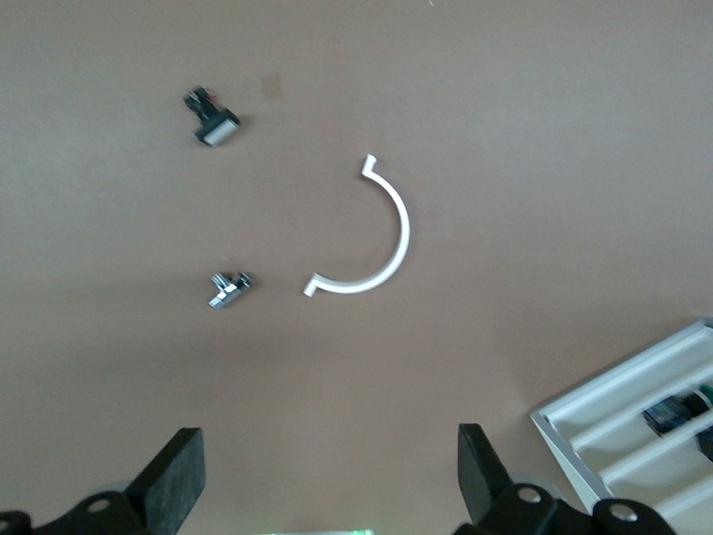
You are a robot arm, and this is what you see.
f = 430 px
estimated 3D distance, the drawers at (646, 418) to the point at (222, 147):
61.8cm
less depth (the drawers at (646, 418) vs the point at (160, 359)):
the drawers at (646, 418)
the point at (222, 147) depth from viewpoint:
54.3cm
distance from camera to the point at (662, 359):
57.8cm
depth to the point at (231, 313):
58.3cm
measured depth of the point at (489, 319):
59.1cm
